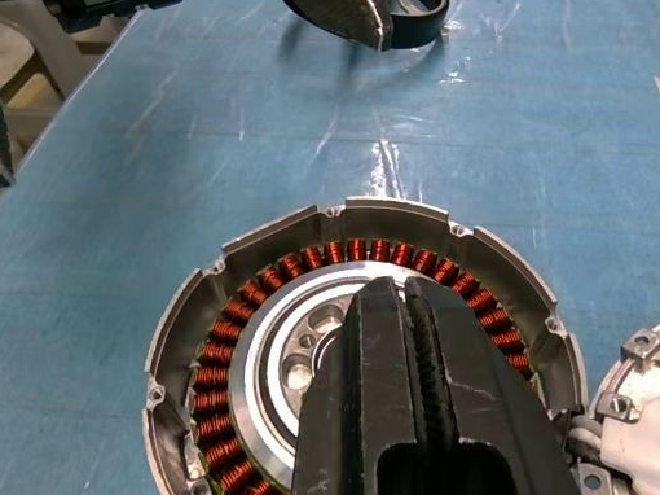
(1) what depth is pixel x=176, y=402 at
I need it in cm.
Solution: 11.7
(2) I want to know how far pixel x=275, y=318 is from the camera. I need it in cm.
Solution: 12.4
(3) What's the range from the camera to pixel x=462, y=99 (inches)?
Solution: 8.9
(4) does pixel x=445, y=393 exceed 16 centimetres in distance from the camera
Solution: no
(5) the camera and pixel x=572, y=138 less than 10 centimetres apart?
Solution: no
